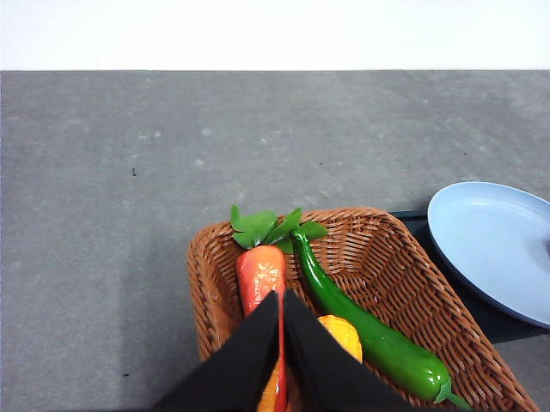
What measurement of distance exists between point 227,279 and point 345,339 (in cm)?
11.3

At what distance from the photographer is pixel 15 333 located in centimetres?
30.9

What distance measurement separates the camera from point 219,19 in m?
0.651

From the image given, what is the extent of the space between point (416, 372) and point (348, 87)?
55.8 cm

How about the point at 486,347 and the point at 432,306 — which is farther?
the point at 432,306

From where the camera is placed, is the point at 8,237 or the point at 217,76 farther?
the point at 217,76

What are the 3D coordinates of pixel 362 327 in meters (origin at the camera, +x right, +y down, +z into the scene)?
(0.060, 0.096, 0.307)

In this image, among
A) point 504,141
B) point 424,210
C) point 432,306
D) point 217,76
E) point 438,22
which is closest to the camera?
point 432,306

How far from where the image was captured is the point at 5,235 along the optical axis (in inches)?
14.96

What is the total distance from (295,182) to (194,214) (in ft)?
0.443

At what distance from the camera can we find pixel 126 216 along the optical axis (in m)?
0.418

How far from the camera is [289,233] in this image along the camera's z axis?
333 mm

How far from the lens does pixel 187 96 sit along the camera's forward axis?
63.1 cm

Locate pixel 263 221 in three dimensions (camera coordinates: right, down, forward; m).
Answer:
(-0.019, 0.014, 0.334)

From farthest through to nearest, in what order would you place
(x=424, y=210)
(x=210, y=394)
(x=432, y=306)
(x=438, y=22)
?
(x=438, y=22) > (x=424, y=210) > (x=432, y=306) > (x=210, y=394)

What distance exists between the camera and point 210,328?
0.855 ft

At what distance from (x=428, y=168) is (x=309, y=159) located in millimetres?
170

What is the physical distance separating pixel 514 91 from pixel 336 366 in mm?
895

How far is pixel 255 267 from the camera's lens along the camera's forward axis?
29.7cm

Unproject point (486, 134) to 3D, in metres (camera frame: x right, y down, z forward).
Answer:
(0.332, -0.118, 0.650)

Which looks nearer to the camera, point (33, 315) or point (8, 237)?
point (33, 315)

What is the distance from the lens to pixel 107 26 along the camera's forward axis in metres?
0.614

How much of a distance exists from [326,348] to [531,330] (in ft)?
1.203
